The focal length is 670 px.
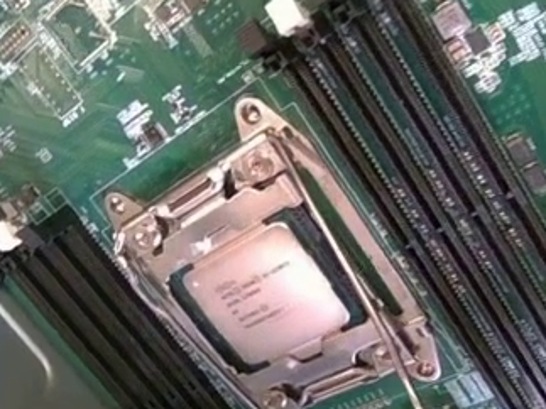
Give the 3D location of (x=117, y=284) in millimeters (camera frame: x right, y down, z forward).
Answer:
(-52, 27, 223)

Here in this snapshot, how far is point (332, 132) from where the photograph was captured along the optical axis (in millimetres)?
179

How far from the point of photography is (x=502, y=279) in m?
0.182

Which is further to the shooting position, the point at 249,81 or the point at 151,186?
the point at 151,186

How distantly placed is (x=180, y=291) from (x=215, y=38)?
0.081 m

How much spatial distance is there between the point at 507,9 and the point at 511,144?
0.033 meters

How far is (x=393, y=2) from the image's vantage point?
16.1cm

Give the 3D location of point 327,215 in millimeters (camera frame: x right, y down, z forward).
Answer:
(16, 3, 193)

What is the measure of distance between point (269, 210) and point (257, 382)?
0.064m

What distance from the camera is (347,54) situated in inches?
6.78

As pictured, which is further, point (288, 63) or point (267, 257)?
point (267, 257)

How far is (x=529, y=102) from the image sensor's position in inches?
6.55

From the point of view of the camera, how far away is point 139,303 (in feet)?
0.739

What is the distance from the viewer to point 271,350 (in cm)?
21.0

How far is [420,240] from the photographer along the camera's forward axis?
185 millimetres

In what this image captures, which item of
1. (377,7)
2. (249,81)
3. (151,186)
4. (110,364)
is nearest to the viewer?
(377,7)

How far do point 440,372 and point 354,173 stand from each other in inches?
2.81
